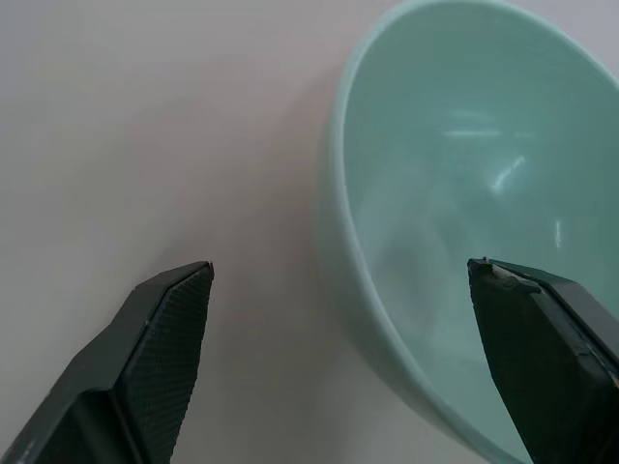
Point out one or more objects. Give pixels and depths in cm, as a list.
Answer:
- green bowl [455, 194]: 14.8 cm

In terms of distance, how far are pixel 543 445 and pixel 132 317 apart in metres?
0.08

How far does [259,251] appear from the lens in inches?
5.01

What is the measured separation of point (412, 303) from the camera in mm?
130

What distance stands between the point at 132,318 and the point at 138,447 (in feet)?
0.07

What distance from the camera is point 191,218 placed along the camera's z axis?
0.13 m

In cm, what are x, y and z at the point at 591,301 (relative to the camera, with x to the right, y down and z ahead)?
(5.2, 1.3, 6.8)

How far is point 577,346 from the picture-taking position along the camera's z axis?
6.1cm

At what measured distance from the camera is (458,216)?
0.484 ft

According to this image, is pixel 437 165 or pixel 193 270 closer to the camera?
pixel 193 270

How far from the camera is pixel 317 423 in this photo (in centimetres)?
11.0

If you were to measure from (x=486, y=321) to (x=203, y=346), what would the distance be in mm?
75

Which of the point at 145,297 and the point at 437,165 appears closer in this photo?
the point at 145,297

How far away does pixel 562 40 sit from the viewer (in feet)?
0.43

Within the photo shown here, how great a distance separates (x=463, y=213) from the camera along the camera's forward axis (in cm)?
14.9

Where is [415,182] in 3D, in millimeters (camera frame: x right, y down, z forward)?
(42, -19, 143)

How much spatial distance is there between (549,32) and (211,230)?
13.5 centimetres
